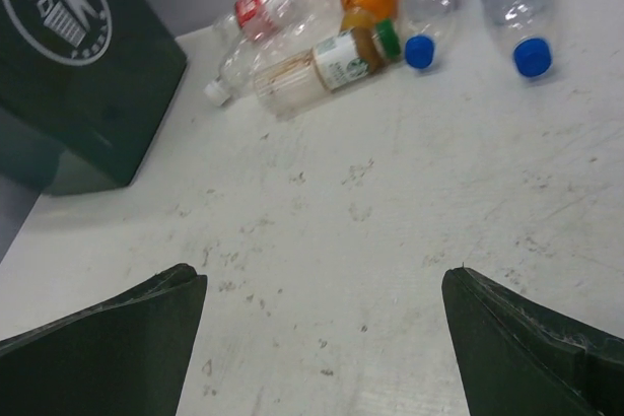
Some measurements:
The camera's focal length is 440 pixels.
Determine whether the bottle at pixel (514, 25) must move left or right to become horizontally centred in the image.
Left
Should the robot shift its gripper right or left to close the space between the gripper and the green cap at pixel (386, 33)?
Right
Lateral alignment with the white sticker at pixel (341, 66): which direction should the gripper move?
Right
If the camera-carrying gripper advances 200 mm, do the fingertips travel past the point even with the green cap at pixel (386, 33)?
No
